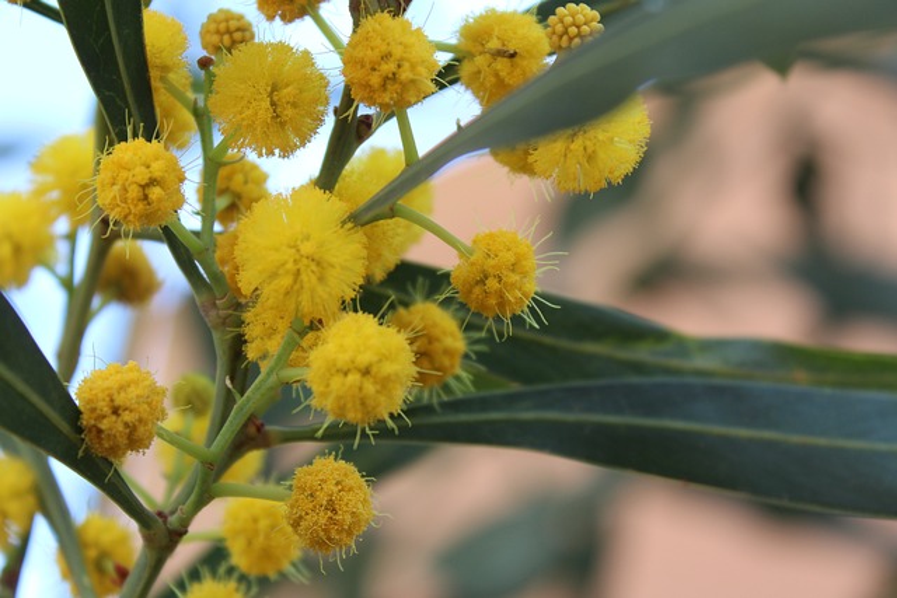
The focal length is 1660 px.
Q: Judging by depth only, is the point at <11, 464> nearer to the viewer than the green stem at <231, 433>?
A: No
Q: i need the depth for the point at <851, 468>
Tell me briefly.
A: The depth of the point at <851, 468> is 171 mm.
Q: The point at <680, 63> and the point at <171, 63>: which one is nearer to the camera? Answer in a sentence.
A: Comparing how far the point at <680, 63> and the point at <171, 63> are from the camera, the nearer is the point at <680, 63>.
